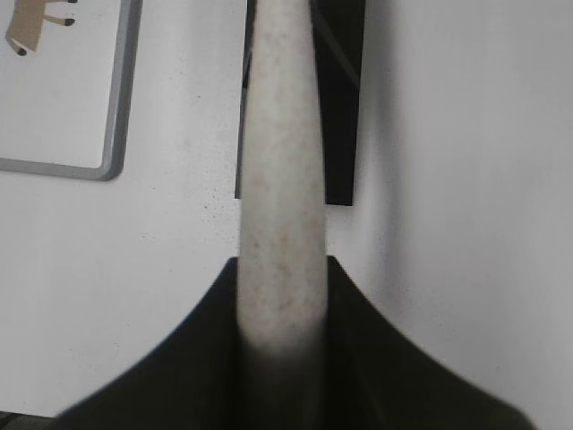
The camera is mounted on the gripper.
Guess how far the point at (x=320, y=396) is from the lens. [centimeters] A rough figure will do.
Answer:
Roughly 9 cm.
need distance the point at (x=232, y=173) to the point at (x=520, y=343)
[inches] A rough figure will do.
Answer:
Roughly 9 in.
